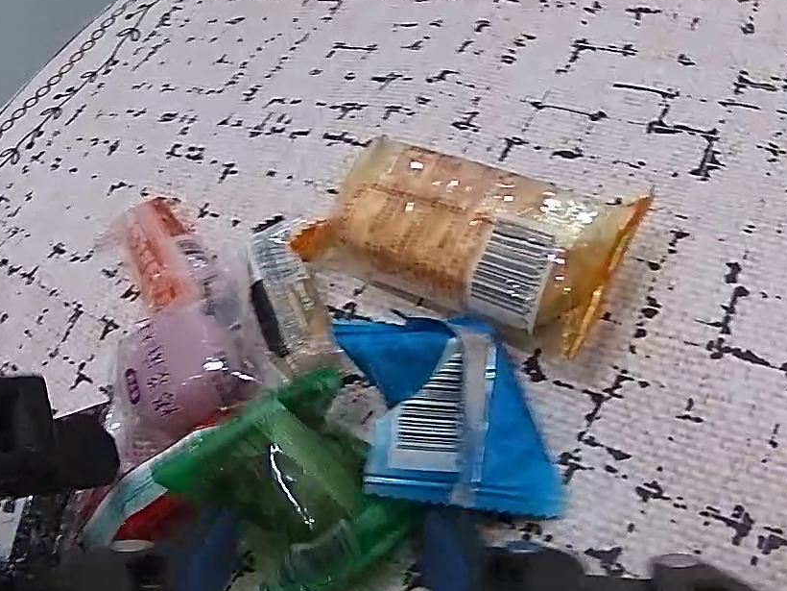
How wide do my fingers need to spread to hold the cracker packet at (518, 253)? Around 0.039 meters
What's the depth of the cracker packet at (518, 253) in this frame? Around 0.168 meters
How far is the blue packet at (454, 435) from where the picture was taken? Around 0.147 meters
